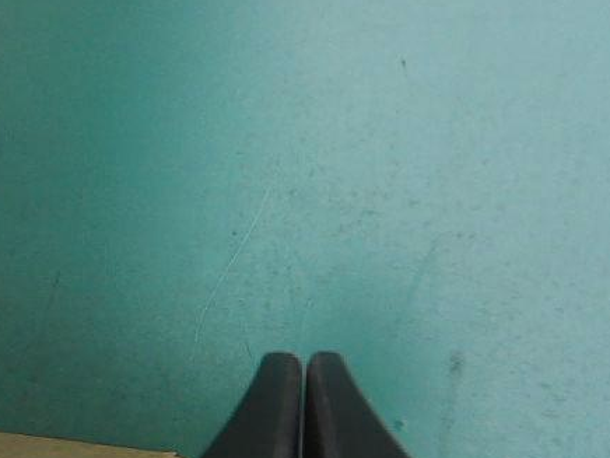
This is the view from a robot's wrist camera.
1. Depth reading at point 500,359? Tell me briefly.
Somewhere near 32.0 cm.
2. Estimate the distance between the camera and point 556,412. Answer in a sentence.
I'd say 31.5 cm.
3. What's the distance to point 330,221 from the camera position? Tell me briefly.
Roughly 33.3 cm.
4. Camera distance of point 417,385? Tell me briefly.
Roughly 32.1 cm.
